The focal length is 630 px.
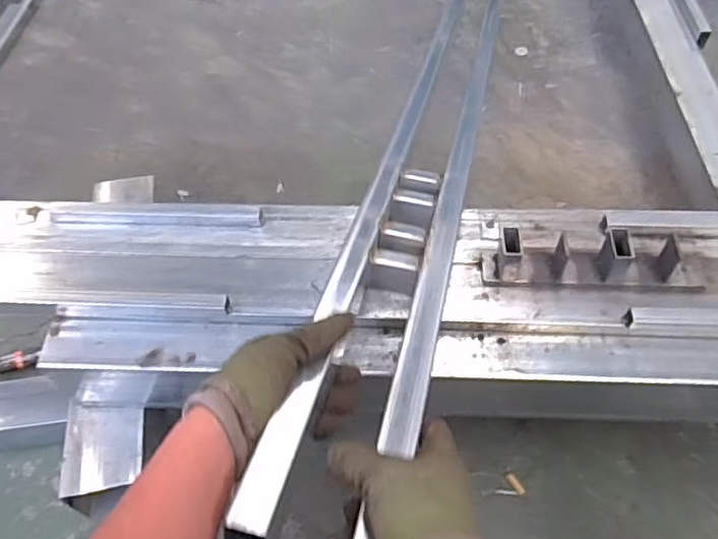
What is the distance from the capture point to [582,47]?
136.0 centimetres

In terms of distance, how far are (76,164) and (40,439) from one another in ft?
1.82

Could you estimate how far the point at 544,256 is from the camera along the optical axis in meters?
0.72

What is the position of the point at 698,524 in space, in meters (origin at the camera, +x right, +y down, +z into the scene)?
(0.457, 0.343, 0.844)

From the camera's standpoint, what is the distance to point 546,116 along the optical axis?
1.25 m

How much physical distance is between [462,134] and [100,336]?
20.03 inches

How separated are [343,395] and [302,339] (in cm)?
9.3

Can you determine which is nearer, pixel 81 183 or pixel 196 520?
pixel 196 520

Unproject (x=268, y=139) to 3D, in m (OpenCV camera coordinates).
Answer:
(-0.180, -0.260, 1.258)

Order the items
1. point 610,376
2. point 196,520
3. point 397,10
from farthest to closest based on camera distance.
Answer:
point 397,10 → point 610,376 → point 196,520

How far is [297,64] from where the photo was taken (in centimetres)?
136.7

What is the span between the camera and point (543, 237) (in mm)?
750

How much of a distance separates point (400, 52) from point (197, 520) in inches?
46.07

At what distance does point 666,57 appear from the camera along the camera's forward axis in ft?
3.59

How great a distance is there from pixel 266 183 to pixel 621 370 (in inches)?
29.00

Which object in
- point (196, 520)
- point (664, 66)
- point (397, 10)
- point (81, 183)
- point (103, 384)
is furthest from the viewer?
point (397, 10)

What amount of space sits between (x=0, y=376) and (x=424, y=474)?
2.841 feet

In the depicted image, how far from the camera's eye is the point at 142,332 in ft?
2.35

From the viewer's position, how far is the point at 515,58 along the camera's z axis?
134.0 centimetres

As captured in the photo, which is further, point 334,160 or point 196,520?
point 334,160

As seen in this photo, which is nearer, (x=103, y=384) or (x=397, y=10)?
(x=103, y=384)

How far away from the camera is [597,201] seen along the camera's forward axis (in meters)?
1.15

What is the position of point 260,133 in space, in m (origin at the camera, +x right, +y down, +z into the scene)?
(-0.198, -0.274, 1.267)
